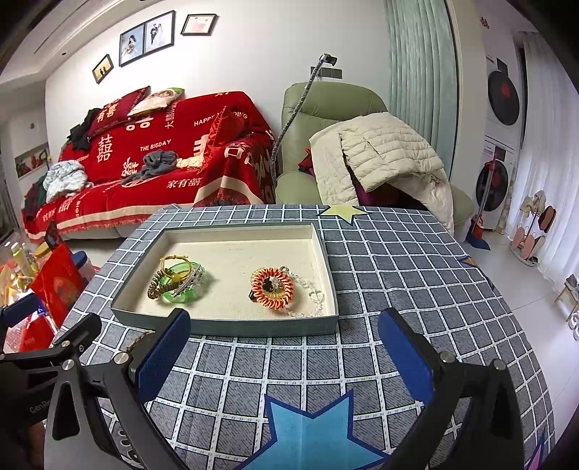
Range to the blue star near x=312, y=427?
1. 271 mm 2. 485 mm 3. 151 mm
3
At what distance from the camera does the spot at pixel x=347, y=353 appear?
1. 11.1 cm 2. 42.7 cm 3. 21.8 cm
3
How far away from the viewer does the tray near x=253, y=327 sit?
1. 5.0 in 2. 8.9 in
2
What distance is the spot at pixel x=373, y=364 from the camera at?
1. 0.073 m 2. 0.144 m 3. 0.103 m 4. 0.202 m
4
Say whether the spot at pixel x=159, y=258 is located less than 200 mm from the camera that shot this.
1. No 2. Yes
1
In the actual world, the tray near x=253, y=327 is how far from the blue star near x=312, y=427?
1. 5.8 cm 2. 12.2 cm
2
